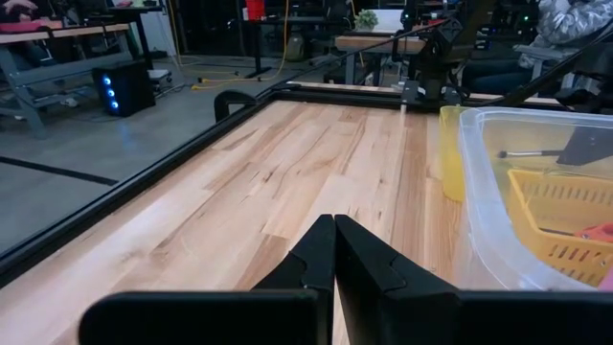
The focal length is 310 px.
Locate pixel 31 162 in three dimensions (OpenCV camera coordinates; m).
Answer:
(-2.169, -0.103, 2.400)

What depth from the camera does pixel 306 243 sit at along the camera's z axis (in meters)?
0.080

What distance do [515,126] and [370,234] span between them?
200 millimetres

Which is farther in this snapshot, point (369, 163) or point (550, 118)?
point (369, 163)

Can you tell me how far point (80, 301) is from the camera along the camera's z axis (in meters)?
0.265

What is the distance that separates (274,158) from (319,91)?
36.0cm

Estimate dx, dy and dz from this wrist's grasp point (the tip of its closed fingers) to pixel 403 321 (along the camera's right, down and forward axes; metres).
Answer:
(0.005, 0.004, -0.060)

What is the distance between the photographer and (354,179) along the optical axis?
1.430 ft

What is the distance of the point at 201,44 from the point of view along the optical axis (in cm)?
565.6

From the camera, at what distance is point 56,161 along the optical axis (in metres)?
2.410

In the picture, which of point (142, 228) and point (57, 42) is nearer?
point (142, 228)

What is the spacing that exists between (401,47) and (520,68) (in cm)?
90.1

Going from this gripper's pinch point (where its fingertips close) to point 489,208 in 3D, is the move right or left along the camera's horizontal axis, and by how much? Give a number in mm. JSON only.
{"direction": "right", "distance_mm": 63}

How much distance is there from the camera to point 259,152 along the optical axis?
0.516 metres

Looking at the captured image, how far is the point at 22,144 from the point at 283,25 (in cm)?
369.5

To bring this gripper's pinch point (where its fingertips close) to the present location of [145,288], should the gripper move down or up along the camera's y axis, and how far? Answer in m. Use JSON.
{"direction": "down", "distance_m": 0.082}

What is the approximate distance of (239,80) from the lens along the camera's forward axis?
4.448m

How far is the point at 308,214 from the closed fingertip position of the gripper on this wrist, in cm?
26.0

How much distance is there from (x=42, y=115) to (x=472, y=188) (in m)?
4.336

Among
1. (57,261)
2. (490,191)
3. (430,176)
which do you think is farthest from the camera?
(430,176)

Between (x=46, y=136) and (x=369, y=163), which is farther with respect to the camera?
(x=46, y=136)

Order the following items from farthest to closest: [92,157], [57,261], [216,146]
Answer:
1. [92,157]
2. [216,146]
3. [57,261]

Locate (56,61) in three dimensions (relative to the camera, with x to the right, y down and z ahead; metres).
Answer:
(-2.418, -1.094, 2.951)

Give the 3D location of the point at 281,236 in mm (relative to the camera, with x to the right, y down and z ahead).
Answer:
(-29, 65, 335)

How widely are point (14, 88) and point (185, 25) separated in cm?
354.9

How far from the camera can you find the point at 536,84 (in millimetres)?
598

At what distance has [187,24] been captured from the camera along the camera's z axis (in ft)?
18.093
